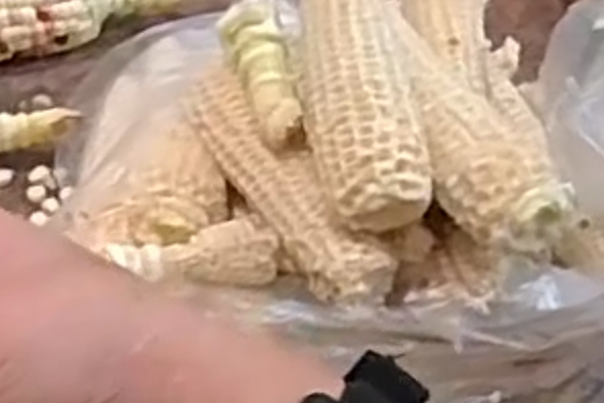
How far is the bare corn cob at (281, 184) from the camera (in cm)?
42.1
